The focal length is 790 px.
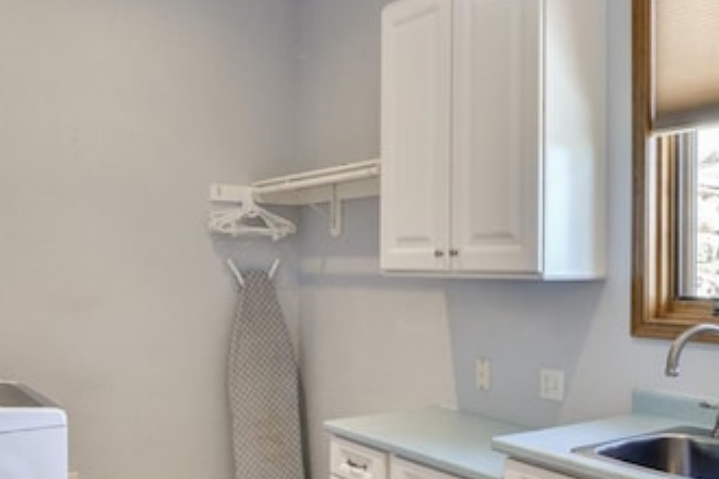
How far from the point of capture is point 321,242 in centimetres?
406

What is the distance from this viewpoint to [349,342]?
3813 millimetres

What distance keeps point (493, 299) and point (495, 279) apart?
24 centimetres

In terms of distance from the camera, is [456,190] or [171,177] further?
[171,177]

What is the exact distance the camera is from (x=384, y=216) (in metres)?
2.95

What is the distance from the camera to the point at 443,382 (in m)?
3.19

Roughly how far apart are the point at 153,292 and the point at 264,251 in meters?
0.59

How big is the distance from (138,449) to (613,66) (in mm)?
2751

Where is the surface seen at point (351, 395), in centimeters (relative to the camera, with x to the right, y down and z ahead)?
(-3, 74, 379)

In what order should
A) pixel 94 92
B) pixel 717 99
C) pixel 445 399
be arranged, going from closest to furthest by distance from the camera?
1. pixel 717 99
2. pixel 445 399
3. pixel 94 92

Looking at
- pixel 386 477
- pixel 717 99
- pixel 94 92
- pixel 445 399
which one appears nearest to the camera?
pixel 717 99

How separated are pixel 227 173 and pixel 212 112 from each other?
306mm

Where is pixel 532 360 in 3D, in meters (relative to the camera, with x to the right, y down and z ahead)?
(0.61, 0.43, 2.74)

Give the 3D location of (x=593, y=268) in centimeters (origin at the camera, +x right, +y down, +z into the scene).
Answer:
(73, 9, 241)

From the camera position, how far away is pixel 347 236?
384 cm

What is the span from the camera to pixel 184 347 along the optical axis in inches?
156

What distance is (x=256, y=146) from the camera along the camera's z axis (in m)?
4.17

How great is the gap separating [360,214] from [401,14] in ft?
3.65

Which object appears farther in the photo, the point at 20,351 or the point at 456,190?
the point at 20,351

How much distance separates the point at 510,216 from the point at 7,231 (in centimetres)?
229

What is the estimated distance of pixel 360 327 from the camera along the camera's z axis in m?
3.74

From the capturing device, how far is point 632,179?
2.37 metres

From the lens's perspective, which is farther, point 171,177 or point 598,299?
point 171,177
